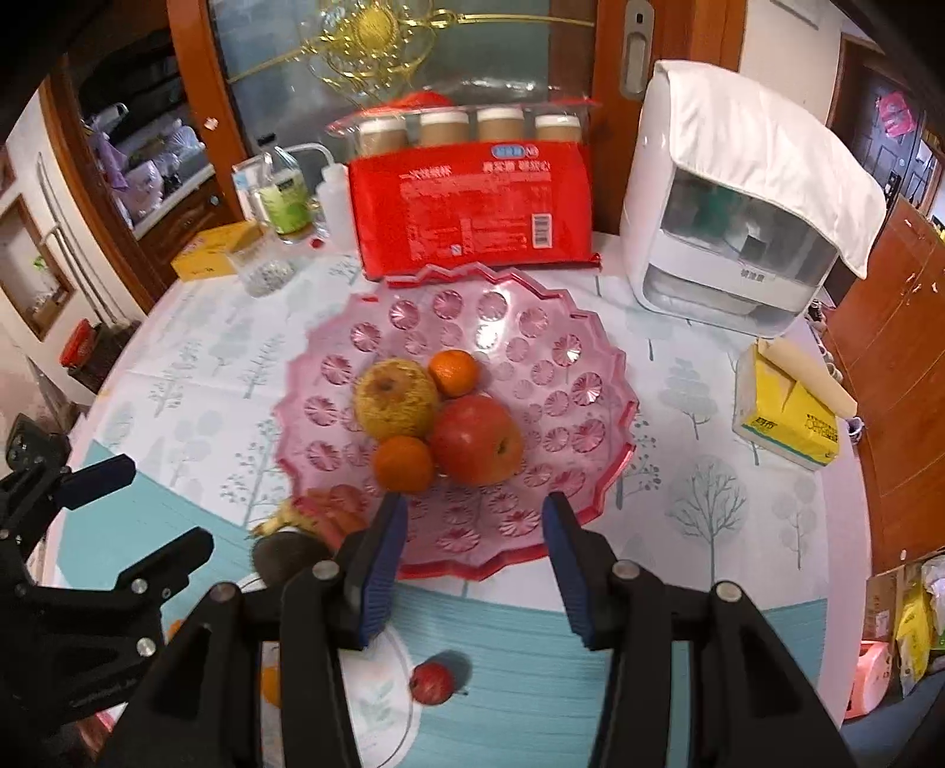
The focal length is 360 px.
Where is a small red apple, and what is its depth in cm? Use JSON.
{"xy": [477, 446], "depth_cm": 24.4}
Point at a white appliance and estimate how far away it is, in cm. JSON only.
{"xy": [743, 204], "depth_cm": 23.9}
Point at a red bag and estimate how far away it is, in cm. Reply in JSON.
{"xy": [447, 206], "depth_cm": 35.2}
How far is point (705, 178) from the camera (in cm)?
20.5
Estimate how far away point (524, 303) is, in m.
0.326
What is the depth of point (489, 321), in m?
0.342
